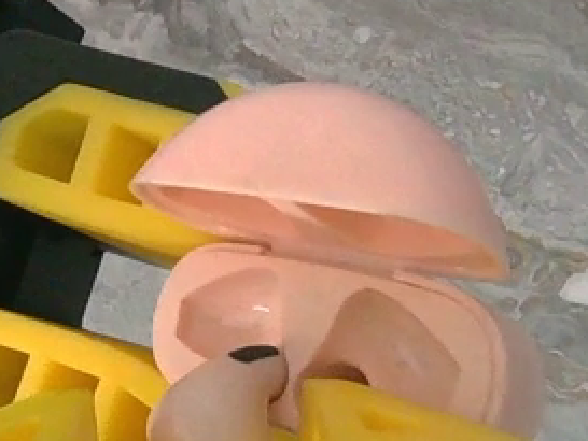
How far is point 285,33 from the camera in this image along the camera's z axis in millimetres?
481

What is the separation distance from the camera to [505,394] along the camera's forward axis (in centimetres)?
9.5

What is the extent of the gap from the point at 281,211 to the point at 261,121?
1.1 cm

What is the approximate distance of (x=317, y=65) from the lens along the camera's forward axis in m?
0.460

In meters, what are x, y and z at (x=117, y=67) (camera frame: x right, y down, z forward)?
(-0.026, -0.022, 0.120)

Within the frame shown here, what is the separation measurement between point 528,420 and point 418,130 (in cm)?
3.5

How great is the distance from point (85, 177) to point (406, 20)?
342mm

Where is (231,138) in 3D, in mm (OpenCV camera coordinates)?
(-7, -9, 96)

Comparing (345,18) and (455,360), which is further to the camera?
(345,18)

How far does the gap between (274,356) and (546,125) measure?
0.993ft

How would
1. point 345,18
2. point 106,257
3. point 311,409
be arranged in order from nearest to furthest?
point 311,409 < point 345,18 < point 106,257

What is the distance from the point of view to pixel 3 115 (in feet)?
0.395

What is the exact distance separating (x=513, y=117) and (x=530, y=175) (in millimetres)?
29

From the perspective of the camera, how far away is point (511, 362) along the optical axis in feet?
0.314

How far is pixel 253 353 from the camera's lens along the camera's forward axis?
0.097 m

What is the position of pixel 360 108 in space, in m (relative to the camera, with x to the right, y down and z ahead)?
(0.007, -0.012, 0.093)

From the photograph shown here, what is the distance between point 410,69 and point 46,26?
0.942ft

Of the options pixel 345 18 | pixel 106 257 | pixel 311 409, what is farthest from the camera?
pixel 106 257

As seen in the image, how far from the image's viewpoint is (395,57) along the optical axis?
431 mm

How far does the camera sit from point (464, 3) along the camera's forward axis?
1.362 ft

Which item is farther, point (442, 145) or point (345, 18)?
point (345, 18)

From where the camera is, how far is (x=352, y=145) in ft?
0.299
